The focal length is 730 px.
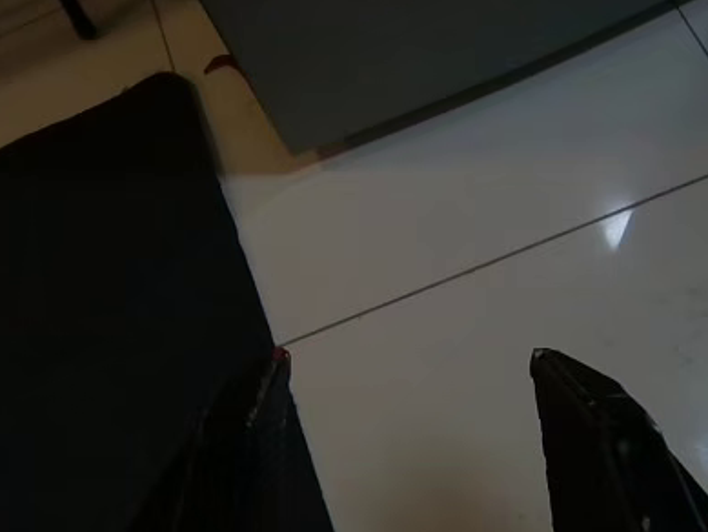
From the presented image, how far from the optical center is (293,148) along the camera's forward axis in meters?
0.654

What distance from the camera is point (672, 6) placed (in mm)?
680

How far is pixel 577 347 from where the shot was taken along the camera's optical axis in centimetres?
59.2

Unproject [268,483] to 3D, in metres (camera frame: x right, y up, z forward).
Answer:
(-0.011, -0.027, 0.091)

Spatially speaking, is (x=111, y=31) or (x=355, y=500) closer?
(x=355, y=500)

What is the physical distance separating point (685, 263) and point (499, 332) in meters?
0.163

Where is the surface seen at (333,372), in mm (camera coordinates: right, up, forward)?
(-18, -90, 617)

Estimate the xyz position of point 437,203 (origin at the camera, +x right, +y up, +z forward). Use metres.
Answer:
(0.073, 0.055, 0.651)

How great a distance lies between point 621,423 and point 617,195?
1.922ft

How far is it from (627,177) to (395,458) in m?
0.311

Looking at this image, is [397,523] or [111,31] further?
[111,31]

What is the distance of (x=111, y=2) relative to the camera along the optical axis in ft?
2.599

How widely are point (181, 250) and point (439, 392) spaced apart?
0.882ft

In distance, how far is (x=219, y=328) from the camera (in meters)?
0.643

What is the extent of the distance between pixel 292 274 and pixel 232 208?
0.090m

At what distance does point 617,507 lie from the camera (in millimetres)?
77

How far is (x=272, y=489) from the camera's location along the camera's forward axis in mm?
94

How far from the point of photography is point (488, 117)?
66.8 centimetres

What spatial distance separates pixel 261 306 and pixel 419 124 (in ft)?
0.722

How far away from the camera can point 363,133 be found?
2.249ft
